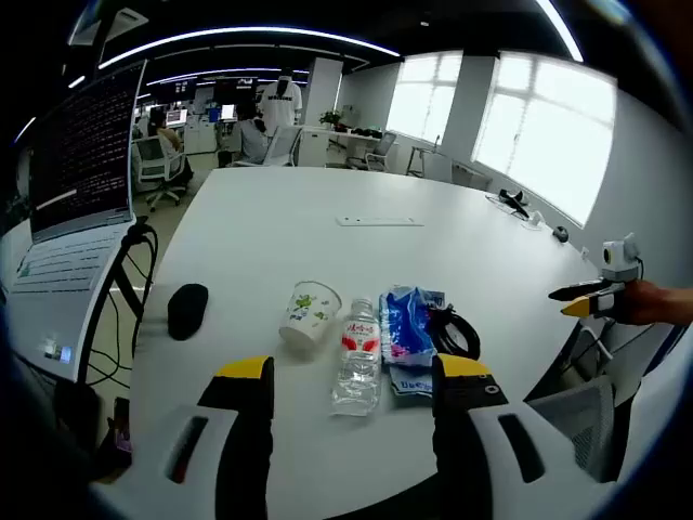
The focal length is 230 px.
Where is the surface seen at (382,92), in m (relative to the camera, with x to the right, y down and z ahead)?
(0.660, -3.777, 4.199)

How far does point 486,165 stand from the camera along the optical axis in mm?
2451

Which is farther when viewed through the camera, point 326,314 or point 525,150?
point 525,150

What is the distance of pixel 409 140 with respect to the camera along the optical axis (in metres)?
3.689

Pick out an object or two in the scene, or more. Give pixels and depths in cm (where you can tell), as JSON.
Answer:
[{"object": "bottle", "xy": [358, 363], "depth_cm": 24.1}, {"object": "paper cup", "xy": [311, 313], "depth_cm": 28.1}, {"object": "black cable coil", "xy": [453, 332]}, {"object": "laptop", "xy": [75, 217]}, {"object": "thin strip", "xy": [379, 221], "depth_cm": 67.7}, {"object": "black mouse", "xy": [187, 309], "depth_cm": 26.9}]

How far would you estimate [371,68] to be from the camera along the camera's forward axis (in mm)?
4382

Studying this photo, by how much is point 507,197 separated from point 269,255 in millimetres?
1873

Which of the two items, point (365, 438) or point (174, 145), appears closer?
point (365, 438)

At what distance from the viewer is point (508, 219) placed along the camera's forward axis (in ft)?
3.650

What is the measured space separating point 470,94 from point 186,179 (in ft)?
13.082

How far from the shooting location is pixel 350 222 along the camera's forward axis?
63.1cm

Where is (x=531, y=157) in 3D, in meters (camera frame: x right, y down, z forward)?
(2.043, -1.157, 1.849)

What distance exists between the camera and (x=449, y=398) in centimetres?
7.0

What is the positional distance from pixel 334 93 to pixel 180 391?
6.464 meters

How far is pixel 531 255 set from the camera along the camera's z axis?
753mm

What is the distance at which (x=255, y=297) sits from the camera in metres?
0.352

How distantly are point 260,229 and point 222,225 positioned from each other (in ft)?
0.344

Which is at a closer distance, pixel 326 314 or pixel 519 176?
pixel 326 314
